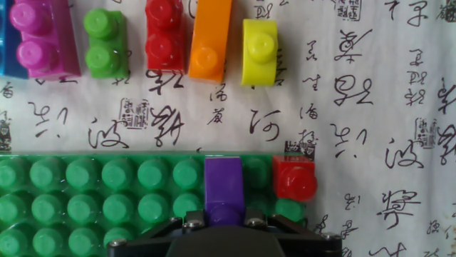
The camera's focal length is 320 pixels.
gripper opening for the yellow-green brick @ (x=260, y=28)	3.0 cm
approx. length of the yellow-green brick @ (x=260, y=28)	5.9 cm
